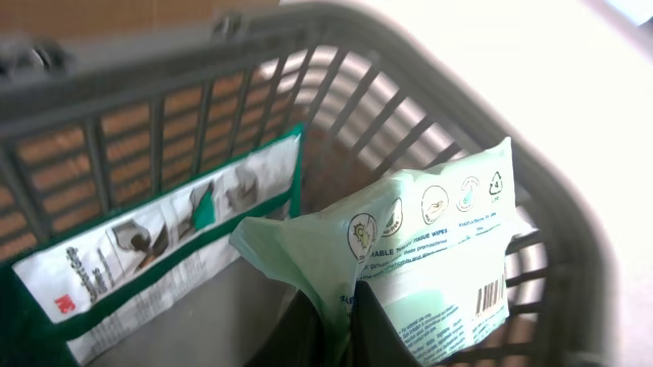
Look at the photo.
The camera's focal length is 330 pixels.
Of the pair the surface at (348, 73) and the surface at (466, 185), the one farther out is the surface at (348, 73).
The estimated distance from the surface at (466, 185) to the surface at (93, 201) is 23 centimeters.
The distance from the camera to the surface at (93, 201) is 21 centimeters.
